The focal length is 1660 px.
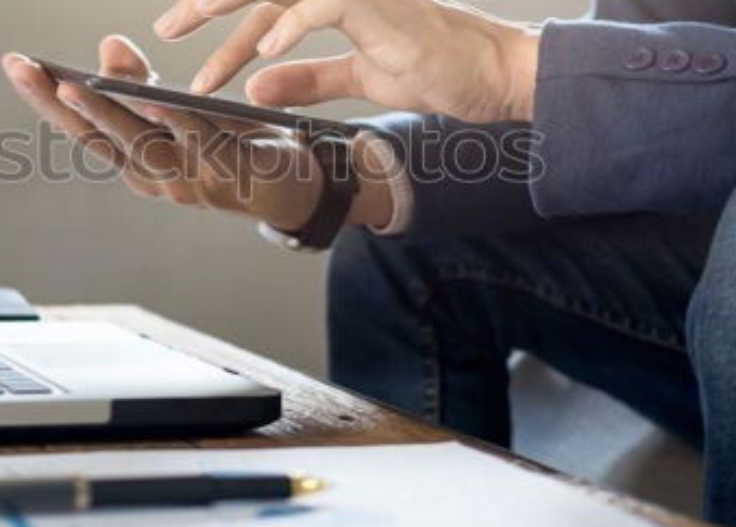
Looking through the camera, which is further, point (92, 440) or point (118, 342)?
point (118, 342)

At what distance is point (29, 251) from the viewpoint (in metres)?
2.34

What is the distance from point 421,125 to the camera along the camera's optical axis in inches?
50.9

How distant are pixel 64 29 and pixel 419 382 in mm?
1213

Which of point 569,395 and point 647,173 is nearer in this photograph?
point 647,173

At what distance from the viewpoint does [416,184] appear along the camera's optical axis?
4.07 feet

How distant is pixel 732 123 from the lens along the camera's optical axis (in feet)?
3.25

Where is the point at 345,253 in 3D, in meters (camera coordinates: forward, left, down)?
(1.33, 0.02, -0.01)

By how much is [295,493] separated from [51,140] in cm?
183

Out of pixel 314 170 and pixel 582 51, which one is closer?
pixel 582 51

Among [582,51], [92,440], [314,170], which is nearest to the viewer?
[92,440]

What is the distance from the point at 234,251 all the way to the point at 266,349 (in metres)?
0.16

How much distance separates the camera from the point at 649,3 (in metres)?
1.43

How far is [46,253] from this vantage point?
235 cm

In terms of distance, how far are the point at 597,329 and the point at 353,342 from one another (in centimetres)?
19

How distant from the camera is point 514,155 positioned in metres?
1.28

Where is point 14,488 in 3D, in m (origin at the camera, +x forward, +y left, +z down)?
(0.58, 0.12, 0.08)

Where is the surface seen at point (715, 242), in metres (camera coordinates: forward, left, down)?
(0.89, -0.18, -0.01)

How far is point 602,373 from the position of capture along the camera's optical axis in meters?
1.32

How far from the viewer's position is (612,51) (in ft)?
3.22

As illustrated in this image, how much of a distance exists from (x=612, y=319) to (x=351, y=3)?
0.39m

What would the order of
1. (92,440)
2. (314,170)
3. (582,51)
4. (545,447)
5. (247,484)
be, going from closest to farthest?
(247,484), (92,440), (582,51), (314,170), (545,447)

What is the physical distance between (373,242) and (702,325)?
0.45 metres
